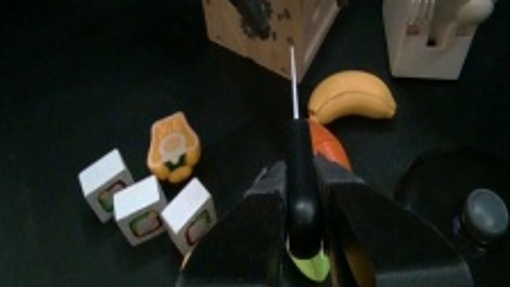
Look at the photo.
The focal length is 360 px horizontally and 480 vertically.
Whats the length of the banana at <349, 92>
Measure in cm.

8.1

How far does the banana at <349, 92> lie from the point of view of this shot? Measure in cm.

35.7

